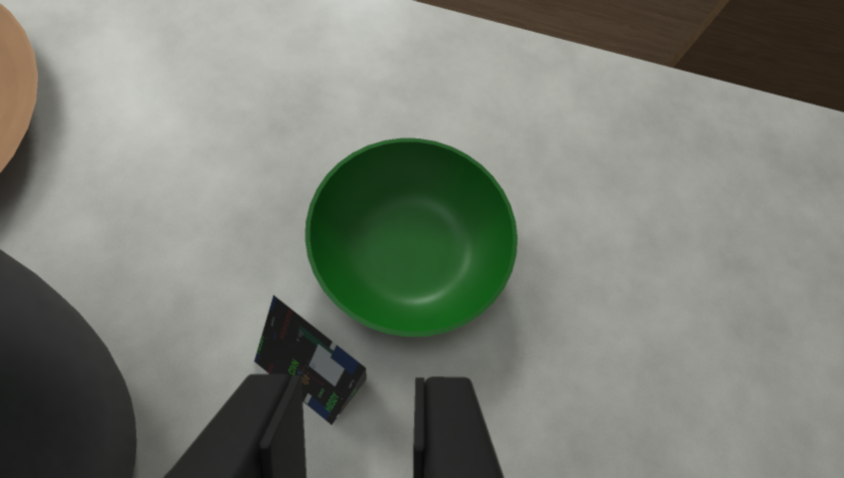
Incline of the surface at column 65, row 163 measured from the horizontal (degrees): 0
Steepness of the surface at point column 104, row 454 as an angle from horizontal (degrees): 82
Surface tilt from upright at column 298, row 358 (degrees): 28
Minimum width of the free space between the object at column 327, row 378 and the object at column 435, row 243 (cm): 1.9
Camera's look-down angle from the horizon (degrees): 69
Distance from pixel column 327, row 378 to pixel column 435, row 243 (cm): 11.9
